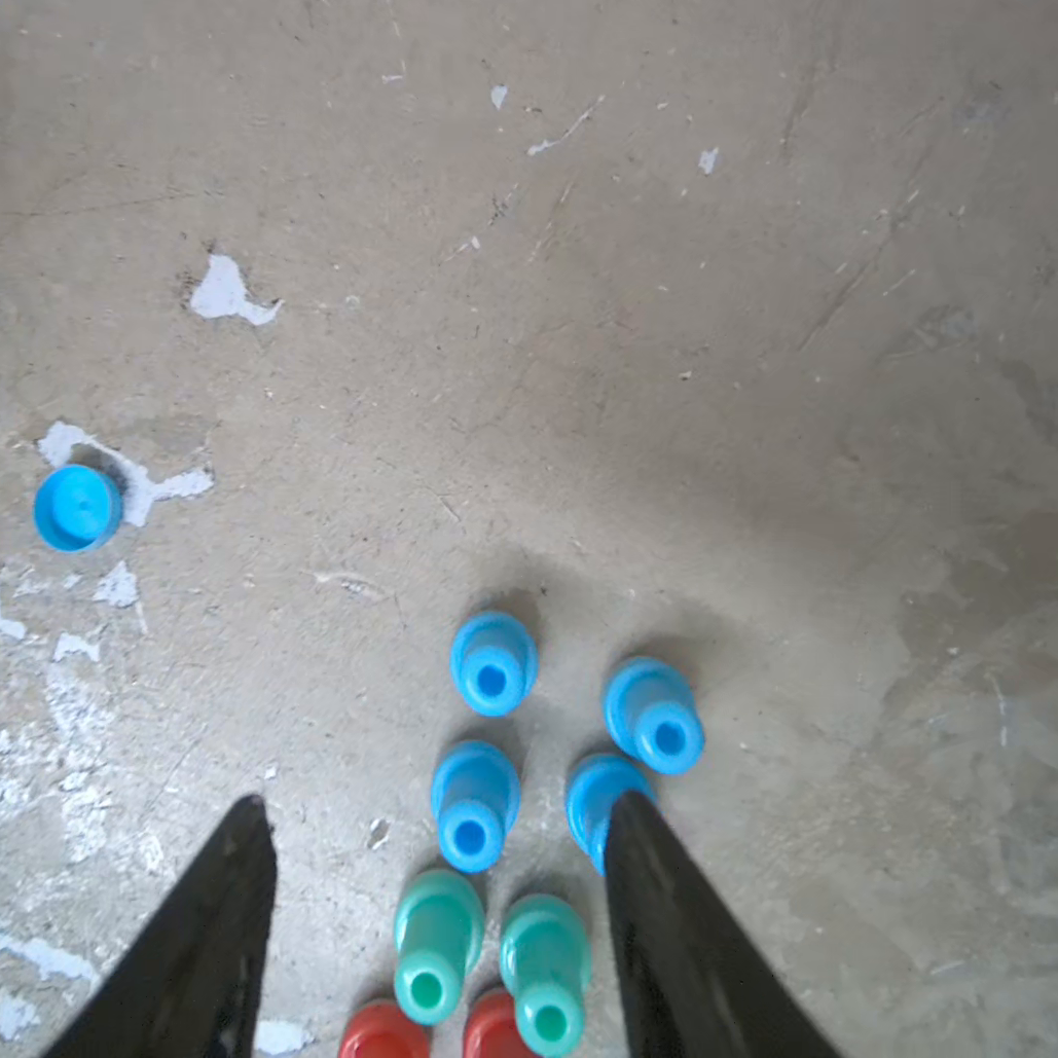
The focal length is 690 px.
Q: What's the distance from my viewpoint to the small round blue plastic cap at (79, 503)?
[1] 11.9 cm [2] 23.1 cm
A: 2
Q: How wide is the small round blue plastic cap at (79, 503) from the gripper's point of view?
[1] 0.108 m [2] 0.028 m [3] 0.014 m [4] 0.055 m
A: 2
